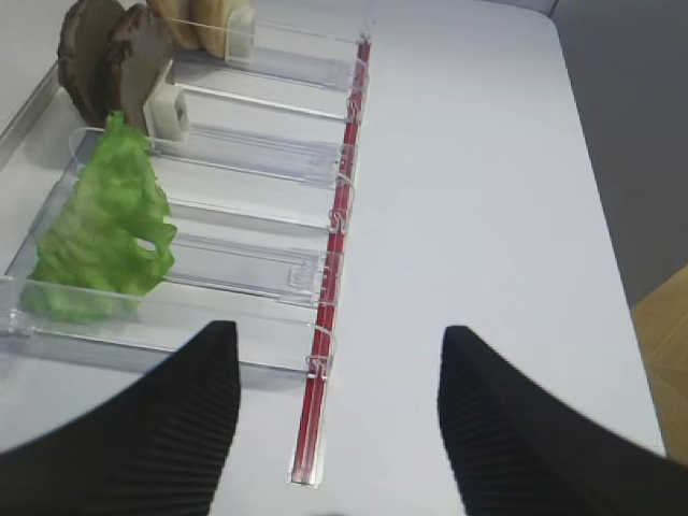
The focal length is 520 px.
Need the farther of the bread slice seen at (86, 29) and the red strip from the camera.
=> the bread slice
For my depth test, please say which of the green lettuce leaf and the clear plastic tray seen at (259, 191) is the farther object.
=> the clear plastic tray
